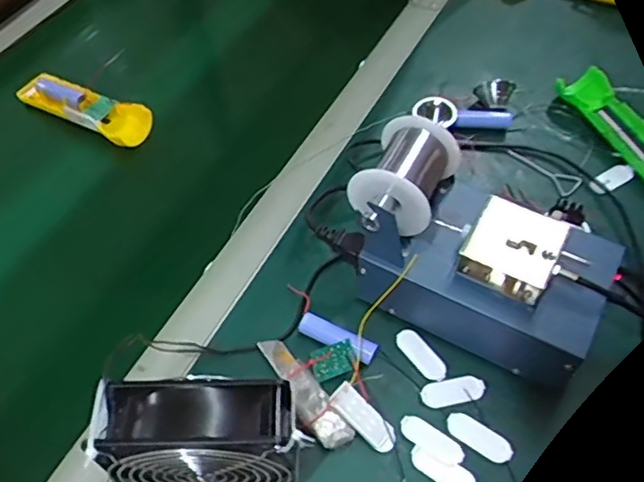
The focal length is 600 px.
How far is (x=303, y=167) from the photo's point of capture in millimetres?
599

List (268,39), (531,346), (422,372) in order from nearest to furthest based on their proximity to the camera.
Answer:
1. (531,346)
2. (422,372)
3. (268,39)

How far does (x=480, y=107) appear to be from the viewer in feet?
2.068

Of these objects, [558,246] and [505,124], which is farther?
[505,124]

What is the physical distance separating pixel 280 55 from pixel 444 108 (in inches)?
30.38

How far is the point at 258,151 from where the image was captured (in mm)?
1082

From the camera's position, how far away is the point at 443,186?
49.6 cm

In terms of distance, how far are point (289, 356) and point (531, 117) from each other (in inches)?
14.08

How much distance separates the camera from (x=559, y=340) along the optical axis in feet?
1.378

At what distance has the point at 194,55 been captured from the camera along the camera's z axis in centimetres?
114.3

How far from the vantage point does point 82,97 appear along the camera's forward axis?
65.5 cm

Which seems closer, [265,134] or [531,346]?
[531,346]

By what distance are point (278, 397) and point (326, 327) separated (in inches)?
5.43

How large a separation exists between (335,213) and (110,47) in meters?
0.825

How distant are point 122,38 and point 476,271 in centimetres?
95.8

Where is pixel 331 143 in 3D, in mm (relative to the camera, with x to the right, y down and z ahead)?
(10, -99, 613)

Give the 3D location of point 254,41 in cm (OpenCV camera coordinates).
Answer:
(-14.7, -43.4, 130.8)

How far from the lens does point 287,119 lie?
1.518 meters

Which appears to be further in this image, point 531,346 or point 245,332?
point 245,332

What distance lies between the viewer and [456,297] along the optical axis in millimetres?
445

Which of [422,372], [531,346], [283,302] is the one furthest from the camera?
[283,302]

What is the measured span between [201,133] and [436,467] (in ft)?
3.017

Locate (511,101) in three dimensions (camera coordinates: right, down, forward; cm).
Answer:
(19.7, -14.5, 62.5)
